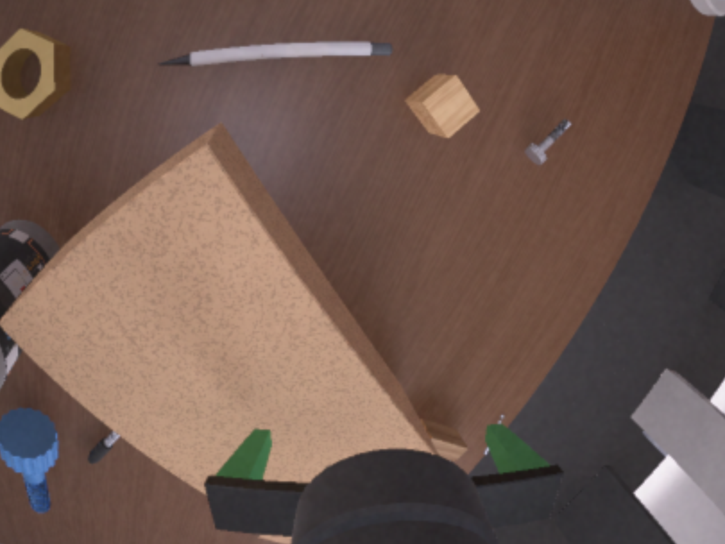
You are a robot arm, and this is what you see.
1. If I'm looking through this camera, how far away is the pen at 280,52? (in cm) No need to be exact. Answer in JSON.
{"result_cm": 17}
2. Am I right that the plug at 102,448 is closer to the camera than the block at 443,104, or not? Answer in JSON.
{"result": false}
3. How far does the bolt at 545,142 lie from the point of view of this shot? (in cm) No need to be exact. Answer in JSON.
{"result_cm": 23}
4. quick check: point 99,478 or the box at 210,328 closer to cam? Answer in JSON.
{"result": "box at 210,328"}
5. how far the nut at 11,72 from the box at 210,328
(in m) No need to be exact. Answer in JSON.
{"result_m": 0.17}
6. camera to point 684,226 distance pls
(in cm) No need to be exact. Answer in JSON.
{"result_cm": 145}
